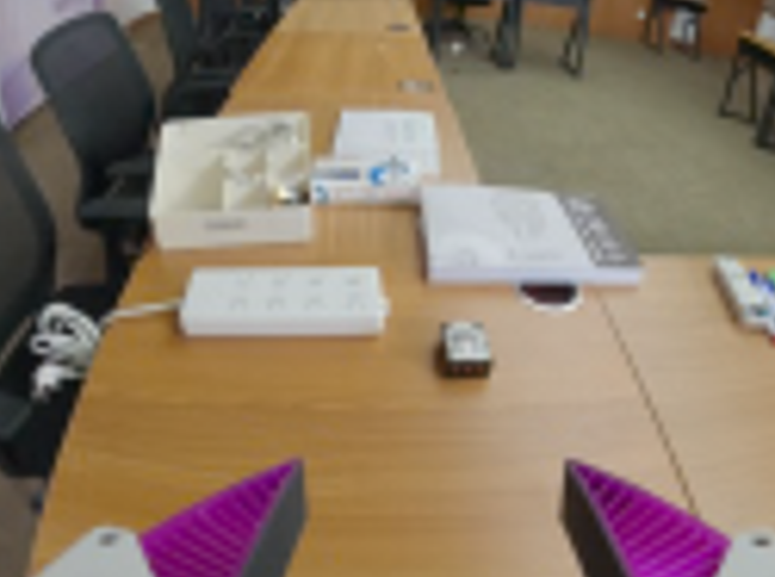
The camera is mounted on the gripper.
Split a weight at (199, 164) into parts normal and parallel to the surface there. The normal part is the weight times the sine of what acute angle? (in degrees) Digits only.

40

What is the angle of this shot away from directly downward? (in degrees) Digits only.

50

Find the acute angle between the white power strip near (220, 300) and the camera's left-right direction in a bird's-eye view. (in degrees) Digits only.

2

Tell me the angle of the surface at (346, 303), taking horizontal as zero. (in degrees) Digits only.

5

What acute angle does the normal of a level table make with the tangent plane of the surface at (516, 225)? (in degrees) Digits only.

89

